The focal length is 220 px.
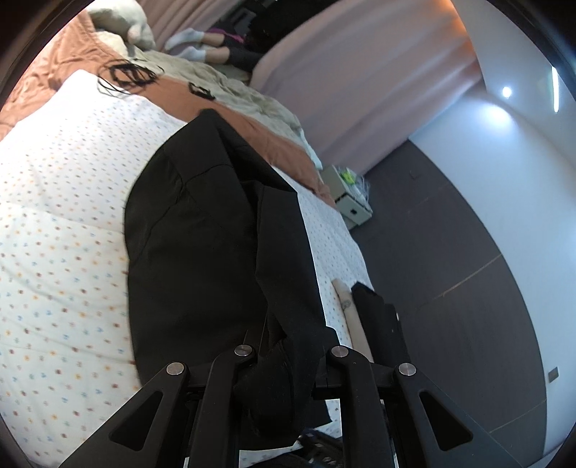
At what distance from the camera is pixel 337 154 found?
1.665 meters

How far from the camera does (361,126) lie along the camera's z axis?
147.5 cm

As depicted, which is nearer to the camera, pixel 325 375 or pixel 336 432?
pixel 325 375

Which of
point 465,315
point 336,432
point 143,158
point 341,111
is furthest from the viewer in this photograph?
point 341,111

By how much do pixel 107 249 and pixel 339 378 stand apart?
35.2cm

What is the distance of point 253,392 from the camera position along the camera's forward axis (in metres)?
0.062

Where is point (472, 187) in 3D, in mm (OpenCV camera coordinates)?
(1384, -466, 1194)

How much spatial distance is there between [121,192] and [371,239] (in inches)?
69.91

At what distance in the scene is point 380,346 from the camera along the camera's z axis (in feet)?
1.623

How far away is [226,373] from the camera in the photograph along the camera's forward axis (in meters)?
0.069

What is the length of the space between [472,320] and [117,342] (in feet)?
5.450

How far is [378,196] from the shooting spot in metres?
1.834

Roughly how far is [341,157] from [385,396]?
1.862 m

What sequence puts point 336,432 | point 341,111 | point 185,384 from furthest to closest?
point 341,111 > point 336,432 > point 185,384

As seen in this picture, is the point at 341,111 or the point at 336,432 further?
the point at 341,111

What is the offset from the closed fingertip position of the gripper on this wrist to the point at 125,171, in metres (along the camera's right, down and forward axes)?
(-0.344, -0.198, 0.222)

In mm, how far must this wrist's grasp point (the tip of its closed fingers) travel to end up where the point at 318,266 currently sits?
517

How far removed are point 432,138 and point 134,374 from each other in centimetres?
231.7

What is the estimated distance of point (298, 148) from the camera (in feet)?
3.128

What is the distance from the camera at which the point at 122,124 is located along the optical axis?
393 mm

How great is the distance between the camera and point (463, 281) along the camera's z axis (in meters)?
1.139

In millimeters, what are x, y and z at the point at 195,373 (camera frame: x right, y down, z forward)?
(-37, 49, 72)

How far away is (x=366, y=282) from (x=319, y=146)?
1192mm

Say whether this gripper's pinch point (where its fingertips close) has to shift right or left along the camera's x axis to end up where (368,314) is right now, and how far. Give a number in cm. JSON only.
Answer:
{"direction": "right", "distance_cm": 21.0}

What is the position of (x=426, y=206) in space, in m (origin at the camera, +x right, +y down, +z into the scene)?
(1.072, -0.331, 1.471)

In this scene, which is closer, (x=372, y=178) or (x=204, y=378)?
(x=204, y=378)

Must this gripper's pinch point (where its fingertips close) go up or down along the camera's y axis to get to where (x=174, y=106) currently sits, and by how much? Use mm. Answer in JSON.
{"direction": "up", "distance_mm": 481}
